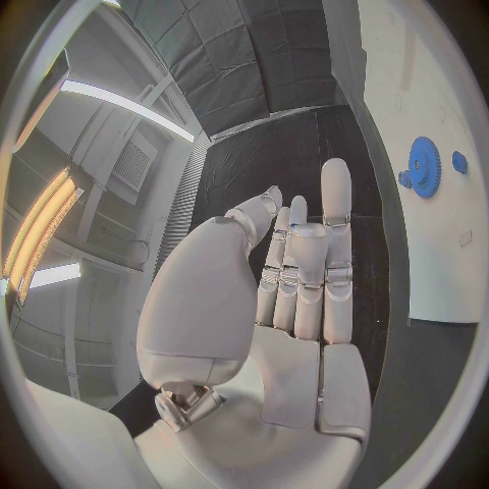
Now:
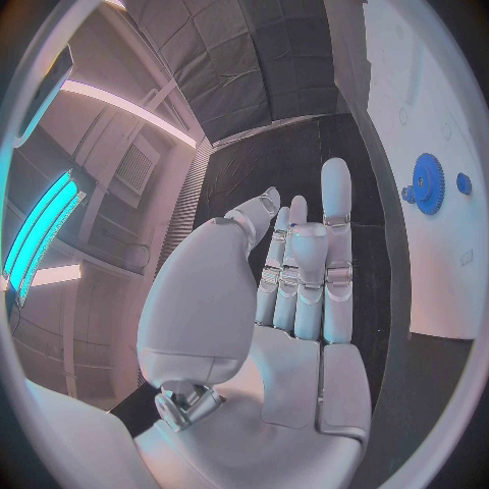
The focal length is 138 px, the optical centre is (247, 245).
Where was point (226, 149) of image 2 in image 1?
[224, 142]
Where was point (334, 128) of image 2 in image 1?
[332, 120]
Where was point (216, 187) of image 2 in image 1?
[214, 181]
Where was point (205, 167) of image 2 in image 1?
[203, 161]
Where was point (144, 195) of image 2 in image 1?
[142, 191]
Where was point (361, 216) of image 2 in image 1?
[359, 208]
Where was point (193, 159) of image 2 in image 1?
[190, 153]
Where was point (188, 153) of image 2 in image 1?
[186, 147]
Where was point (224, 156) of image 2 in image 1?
[222, 149]
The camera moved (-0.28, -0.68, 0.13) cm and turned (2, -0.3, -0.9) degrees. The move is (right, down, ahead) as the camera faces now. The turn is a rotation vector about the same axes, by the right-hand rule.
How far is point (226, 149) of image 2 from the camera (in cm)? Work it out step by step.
In image 1: (224, 142)
Lens distortion: too large to triangulate
Depth by eye: about 123.0 cm
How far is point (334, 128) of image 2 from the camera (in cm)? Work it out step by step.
In image 1: (332, 120)
Lens distortion: too large to triangulate
Depth by eye: about 76.5 cm
